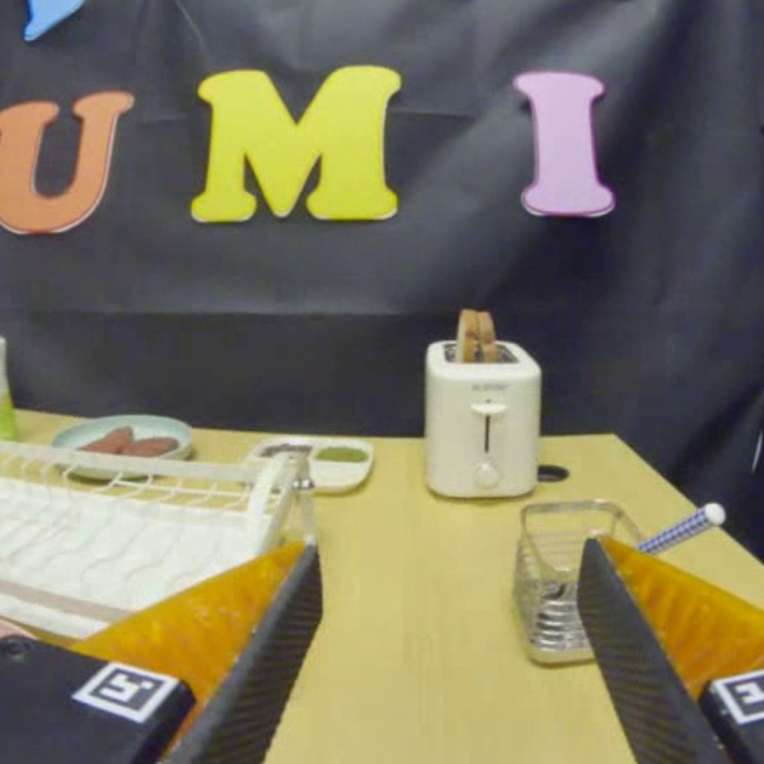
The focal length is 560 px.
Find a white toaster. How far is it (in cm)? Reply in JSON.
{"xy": [485, 393], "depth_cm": 58.2}
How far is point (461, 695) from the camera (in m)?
0.261
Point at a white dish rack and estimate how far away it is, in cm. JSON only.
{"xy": [60, 538], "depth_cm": 37.5}
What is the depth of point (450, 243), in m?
0.927
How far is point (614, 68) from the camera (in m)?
0.934
